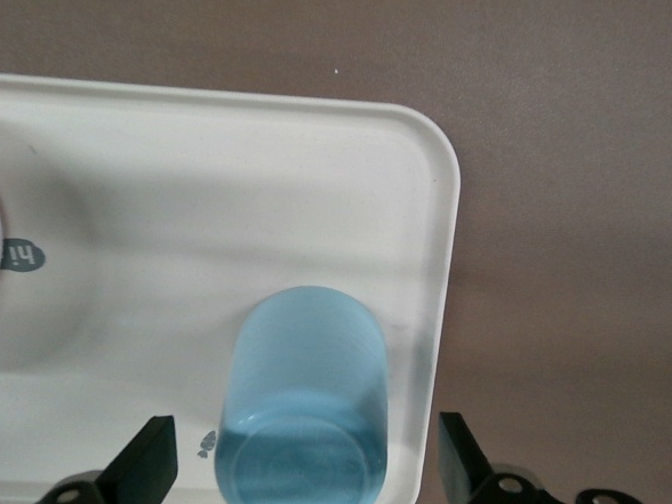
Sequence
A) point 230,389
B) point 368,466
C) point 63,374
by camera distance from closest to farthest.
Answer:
point 368,466 < point 230,389 < point 63,374

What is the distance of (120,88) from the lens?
189 mm

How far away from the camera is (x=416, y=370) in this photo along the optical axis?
22.1 cm

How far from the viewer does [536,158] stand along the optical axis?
203 millimetres

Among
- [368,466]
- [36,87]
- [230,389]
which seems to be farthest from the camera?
[36,87]

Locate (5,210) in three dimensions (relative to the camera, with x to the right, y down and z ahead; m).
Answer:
(-0.148, -0.018, 0.197)

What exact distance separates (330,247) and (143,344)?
0.10 m

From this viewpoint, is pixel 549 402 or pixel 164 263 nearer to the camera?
pixel 164 263

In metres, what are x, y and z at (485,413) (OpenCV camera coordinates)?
(0.078, 0.084, 0.230)

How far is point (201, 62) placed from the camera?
0.19m

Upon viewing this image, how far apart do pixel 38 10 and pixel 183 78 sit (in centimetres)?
6.3

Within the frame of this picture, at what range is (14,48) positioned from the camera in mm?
186

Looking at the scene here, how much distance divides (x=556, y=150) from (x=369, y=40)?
0.10 meters

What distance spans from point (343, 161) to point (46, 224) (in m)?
0.14

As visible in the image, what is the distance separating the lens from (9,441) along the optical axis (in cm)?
22.3

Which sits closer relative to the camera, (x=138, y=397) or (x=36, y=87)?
(x=36, y=87)

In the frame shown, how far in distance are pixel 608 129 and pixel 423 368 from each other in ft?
0.46

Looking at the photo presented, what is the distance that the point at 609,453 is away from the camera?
237mm

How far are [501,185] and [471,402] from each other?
0.11 m

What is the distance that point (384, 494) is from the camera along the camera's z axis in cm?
23.5

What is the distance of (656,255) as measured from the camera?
215 millimetres

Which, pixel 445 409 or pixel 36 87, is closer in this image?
pixel 36 87

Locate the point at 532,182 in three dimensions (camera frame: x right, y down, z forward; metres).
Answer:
(0.091, -0.032, 0.205)
